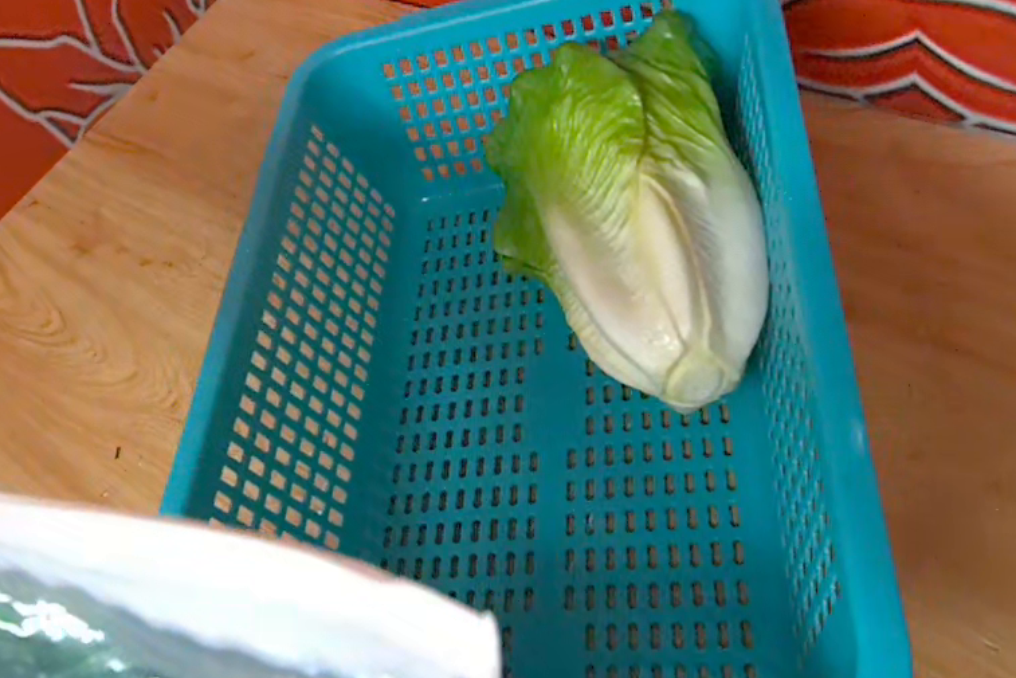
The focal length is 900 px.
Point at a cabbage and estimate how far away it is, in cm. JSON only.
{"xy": [634, 212], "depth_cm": 39.1}
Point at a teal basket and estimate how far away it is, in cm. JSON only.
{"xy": [410, 426], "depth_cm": 46.8}
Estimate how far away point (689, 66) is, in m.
0.436
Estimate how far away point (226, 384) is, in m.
0.388
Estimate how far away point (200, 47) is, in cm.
77.9
